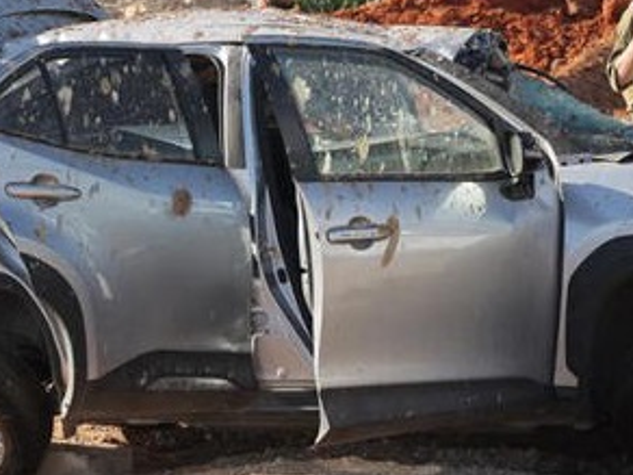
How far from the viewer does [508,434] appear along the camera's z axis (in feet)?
25.6

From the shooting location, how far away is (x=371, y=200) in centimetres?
678

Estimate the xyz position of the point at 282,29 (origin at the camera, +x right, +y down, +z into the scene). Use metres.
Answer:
(-0.11, -0.69, 7.23)

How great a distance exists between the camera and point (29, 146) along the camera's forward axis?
23.5ft

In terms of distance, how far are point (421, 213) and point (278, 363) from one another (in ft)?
2.20

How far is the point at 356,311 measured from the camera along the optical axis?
6.76 m

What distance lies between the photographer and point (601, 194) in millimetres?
6853

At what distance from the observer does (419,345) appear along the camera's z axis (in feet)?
22.4

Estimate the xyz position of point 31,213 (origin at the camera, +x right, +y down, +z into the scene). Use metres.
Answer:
(-0.91, -0.08, 7.10)

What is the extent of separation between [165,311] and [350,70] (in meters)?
0.97

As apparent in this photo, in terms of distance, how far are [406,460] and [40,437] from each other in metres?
1.23

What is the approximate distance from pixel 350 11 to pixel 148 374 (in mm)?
15243

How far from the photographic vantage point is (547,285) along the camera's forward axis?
683 centimetres

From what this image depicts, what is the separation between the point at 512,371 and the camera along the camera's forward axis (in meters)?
6.89

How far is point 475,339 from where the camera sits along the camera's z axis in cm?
685

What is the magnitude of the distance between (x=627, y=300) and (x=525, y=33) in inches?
574

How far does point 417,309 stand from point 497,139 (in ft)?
1.97

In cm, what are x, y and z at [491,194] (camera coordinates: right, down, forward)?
(54, -13, 682)
